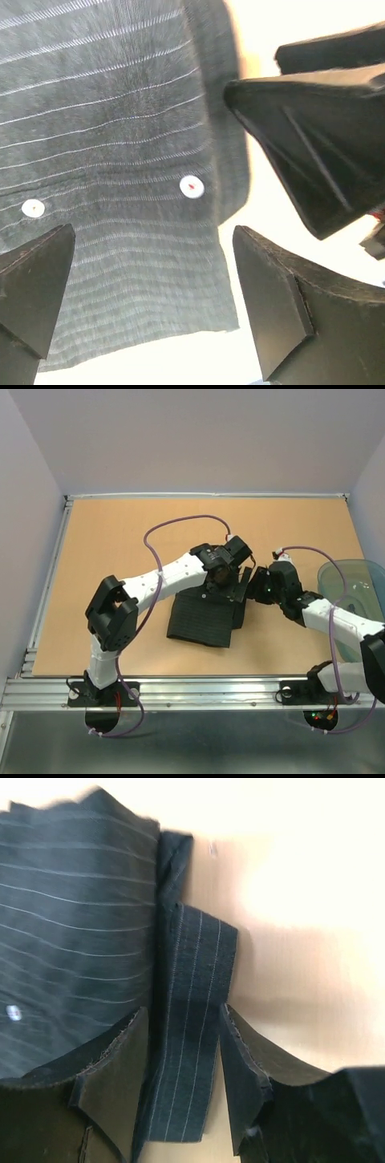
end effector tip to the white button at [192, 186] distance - 2.1 inches
